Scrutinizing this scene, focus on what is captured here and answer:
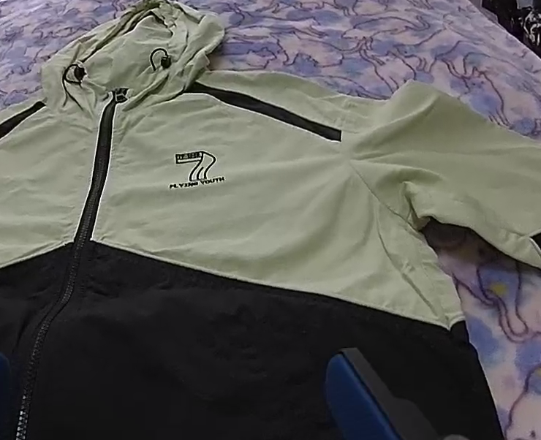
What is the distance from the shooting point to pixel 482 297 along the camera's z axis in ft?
1.038

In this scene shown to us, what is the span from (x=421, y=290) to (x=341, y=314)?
6.2cm

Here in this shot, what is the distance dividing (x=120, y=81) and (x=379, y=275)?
1.356 feet

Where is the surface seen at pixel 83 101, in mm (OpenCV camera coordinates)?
(-225, -148, 505)

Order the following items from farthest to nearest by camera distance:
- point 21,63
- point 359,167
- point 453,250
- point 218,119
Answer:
point 21,63 > point 218,119 > point 359,167 > point 453,250

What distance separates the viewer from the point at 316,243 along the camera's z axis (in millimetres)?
349

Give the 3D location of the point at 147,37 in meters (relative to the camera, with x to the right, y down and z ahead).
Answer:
(-0.168, -0.266, 0.594)

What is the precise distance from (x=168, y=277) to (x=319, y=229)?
125 mm

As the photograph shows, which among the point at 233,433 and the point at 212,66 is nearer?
the point at 233,433

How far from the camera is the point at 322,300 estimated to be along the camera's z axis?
0.295m

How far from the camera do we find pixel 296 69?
56.3cm

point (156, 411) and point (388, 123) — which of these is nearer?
point (156, 411)

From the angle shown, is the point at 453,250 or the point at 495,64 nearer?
the point at 453,250

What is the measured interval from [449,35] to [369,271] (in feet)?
1.516

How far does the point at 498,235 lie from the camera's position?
1.077 feet

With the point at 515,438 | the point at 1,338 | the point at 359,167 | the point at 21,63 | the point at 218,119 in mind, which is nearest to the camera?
the point at 515,438

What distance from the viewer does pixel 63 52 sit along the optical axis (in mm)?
577

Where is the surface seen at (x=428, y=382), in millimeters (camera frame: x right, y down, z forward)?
(101, 96, 250)

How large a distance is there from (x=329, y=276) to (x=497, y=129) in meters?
0.302

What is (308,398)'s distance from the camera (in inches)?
9.67

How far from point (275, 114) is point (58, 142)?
0.809 ft

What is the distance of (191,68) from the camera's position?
528 mm

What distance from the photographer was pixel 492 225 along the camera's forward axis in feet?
1.093
